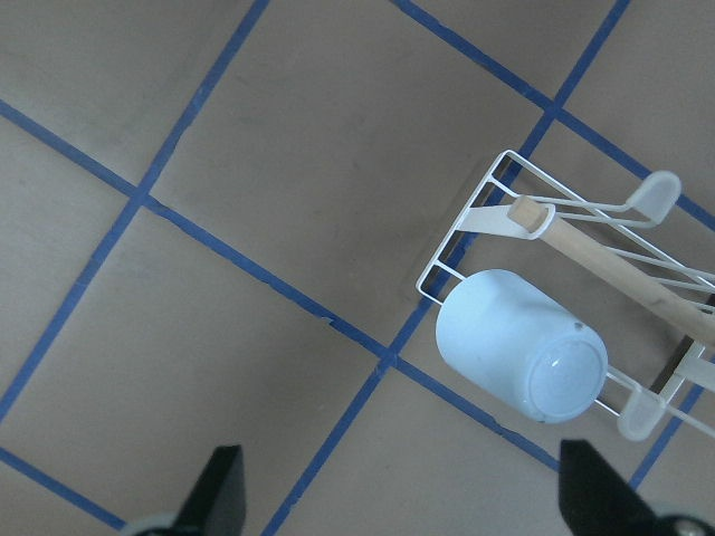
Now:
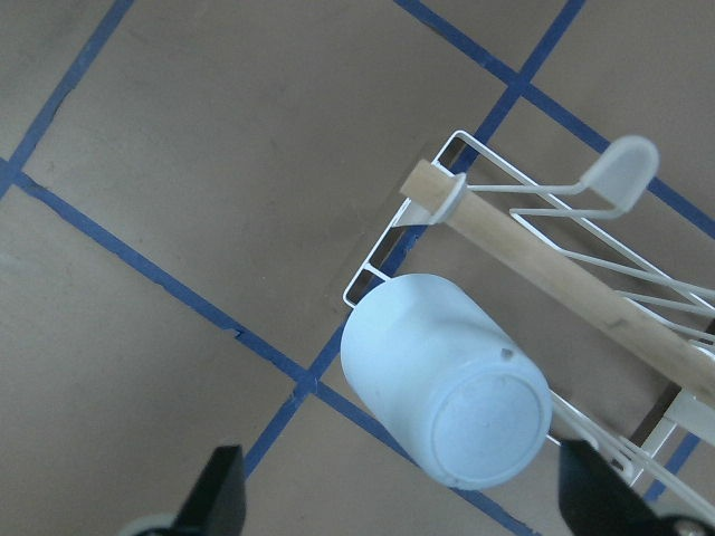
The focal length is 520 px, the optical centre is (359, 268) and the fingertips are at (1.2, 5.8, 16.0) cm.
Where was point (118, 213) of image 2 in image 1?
[231, 226]
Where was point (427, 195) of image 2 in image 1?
[528, 220]
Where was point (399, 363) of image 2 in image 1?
[497, 337]
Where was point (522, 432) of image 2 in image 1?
[588, 381]
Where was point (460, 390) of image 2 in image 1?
[548, 352]
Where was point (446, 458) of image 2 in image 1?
[538, 400]
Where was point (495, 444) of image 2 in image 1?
[570, 390]
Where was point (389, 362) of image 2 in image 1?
[488, 337]
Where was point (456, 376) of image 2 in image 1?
[545, 343]
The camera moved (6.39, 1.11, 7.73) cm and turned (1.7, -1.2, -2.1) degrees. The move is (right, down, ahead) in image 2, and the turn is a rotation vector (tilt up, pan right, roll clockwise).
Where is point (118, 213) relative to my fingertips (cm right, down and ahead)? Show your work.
In image 1: (231, 226)
Lens distortion: small
Without the rotation = (231, 226) rotated by (-1.7, 1.2, 2.1) degrees = (244, 237)
Disparity in x = 244 - 118 = 126 px
Pixels from centre = 244 - 359 = -115 px
Depth = (focal length * move right - pixels from centre * move ahead) / disparity = (520 * 6.39 - (-115) * 7.73) / 126 = (3322.8 - (-888.95)) / 126 = 4211.75 / 126 = 33.4 cm
Right of the camera = (x - centre x) * depth / focal length = (118 - 359) * 33.4 / 520 = -15.5 cm
Down from the camera = (y - centre y) * depth / focal length = (213 - 268) * 33.4 / 520 = -3.5 cm
From the fingertips = (right, down, depth) - fingertips = (-15.5, -3.5, 33.4) - (1.2, 5.8, 16.0) = (-16.7, -9.3, 17.4) cm
Would the fingertips close on that exact spot? no
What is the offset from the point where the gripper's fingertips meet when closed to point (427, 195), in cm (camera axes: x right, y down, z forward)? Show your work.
In image 1: (528, 220)
Lens distortion: small
Without the rotation = (528, 220) rotated by (-1.7, 1.2, 2.1) degrees = (541, 242)
Disparity in x = 541 - 427 = 114 px
Pixels from centre = 541 - 359 = 182 px
Depth = (focal length * move right - pixels from centre * move ahead) / disparity = (520 * 6.39 - 182 * 7.73) / 114 = (3322.8 - 1406.86) / 114 = 1915.94 / 114 = 16.8 cm
Right of the camera = (x - centre x) * depth / focal length = (427 - 359) * 16.8 / 520 = 2.2 cm
Down from the camera = (y - centre y) * depth / focal length = (195 - 268) * 16.8 / 520 = -2.4 cm
From the fingertips = (right, down, depth) - fingertips = (2.2, -2.4, 16.8) - (1.2, 5.8, 16.0) = (1.0, -8.2, 0.8) cm
Would the fingertips close on that exact spot? no
